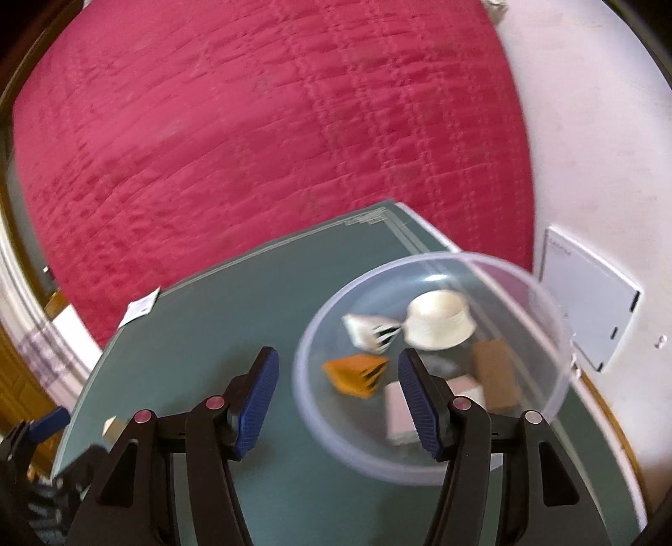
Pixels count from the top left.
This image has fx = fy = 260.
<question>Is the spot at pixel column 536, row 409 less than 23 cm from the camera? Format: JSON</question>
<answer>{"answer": true}</answer>
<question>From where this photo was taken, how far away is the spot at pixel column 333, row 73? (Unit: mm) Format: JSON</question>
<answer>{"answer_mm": 428}</answer>
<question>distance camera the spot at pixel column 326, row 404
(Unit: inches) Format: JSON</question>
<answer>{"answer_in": 7.1}</answer>
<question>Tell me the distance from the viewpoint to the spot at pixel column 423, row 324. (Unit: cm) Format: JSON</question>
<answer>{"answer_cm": 20.5}</answer>
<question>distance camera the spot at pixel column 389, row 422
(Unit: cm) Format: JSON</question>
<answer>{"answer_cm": 15.1}</answer>
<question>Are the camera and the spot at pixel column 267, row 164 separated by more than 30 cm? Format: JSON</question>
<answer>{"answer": true}</answer>
